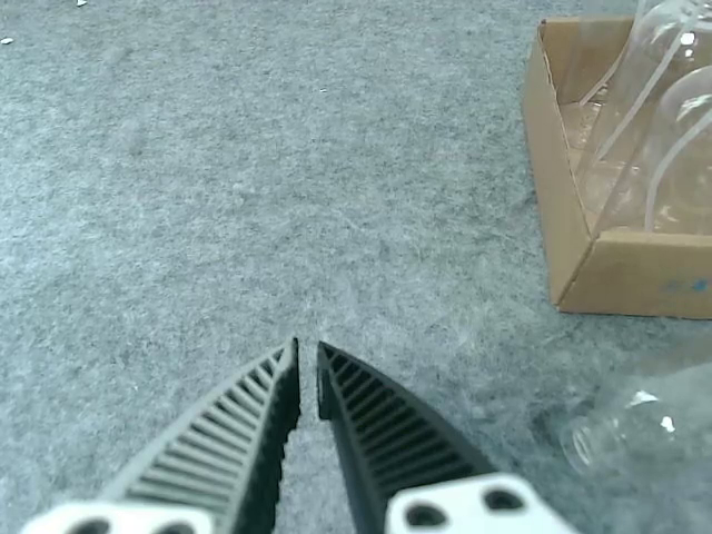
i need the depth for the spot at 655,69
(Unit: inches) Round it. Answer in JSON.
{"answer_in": 8}
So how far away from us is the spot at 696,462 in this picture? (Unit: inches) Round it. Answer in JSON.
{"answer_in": 7}
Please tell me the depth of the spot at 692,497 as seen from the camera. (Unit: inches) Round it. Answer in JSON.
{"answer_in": 7}
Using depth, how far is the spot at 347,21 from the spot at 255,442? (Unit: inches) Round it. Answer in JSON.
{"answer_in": 14}
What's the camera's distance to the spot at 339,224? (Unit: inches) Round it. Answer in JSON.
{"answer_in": 10}
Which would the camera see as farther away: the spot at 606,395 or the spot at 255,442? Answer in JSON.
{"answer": "spot at 606,395"}
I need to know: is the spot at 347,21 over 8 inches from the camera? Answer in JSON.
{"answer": true}
